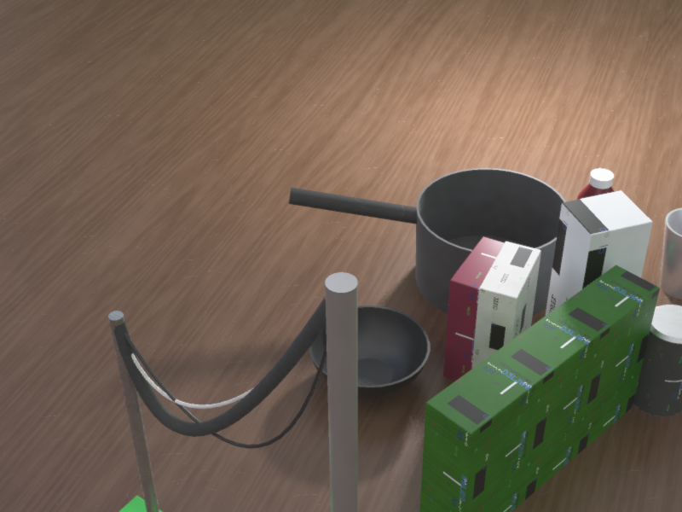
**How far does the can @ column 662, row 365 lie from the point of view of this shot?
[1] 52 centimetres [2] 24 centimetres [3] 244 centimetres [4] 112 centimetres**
4

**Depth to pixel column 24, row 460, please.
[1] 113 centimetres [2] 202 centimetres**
1

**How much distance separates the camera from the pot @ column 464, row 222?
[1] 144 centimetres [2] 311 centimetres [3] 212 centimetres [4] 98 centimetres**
1

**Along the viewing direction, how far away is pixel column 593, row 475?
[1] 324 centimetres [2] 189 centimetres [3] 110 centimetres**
3

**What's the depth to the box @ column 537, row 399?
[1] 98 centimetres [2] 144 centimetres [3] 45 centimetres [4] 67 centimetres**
1

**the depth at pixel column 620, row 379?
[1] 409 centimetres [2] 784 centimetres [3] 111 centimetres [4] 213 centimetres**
3

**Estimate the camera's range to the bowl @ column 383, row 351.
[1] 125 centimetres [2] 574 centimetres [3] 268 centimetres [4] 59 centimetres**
1

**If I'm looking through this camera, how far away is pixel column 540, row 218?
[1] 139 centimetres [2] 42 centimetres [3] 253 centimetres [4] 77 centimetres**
1

